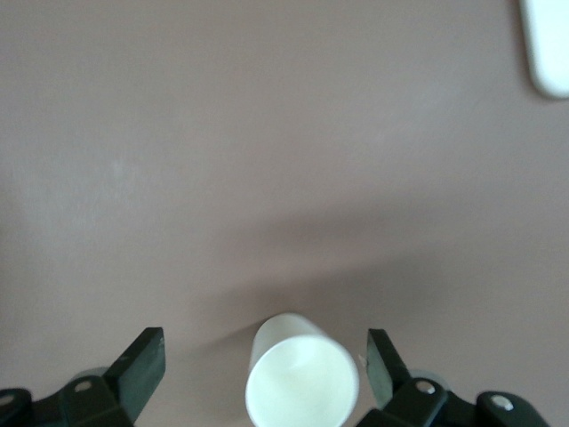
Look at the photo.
### Quick one: depth of the surface at x=489, y=352? Reply in plain English.
Its depth is about 13.6 inches.

### Depth estimate for the surface at x=521, y=246, please. Reply in plain English.
The camera is 13.8 inches from the surface at x=521, y=246.

### Need depth of the surface at x=19, y=94 from the camera. Reply in plain English.
Close to 10.8 inches.

### Give me the depth of the surface at x=553, y=402. Reply in plain English.
Maybe 14.2 inches.

### Please report the distance between the lens and the surface at x=502, y=58. Reply in plain English.
Roughly 13.4 inches from the viewpoint.

### is the surface at x=398, y=255 further away than 20 inches from cam
no

### the depth at the surface at x=280, y=157? Reply in plain English.
Estimated at 12.1 inches.

